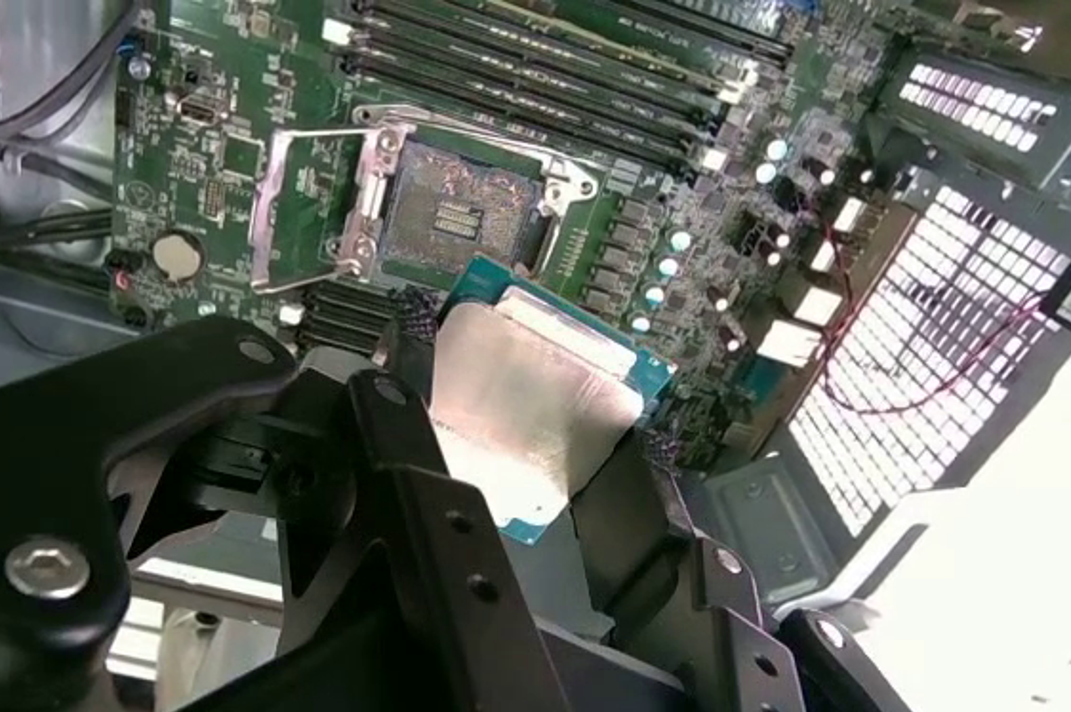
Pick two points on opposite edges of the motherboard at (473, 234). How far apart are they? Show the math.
Physical size ≈ 30.2 cm
Edge pixels: (115, 234), (818, 234)
Apparent size = 818 − 115 = 703 px
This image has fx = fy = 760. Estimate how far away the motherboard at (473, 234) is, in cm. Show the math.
Distance = focal length × physical size / apparent size = 760 × 30.2 / 703 = 32.6 cm
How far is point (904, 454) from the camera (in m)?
0.26
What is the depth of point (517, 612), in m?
0.08
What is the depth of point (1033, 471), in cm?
20.8
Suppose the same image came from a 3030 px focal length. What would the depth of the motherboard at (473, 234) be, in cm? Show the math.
Distance = focal length × physical size / apparent size = 3030 × 30.2 / 703 = 130.2 cm
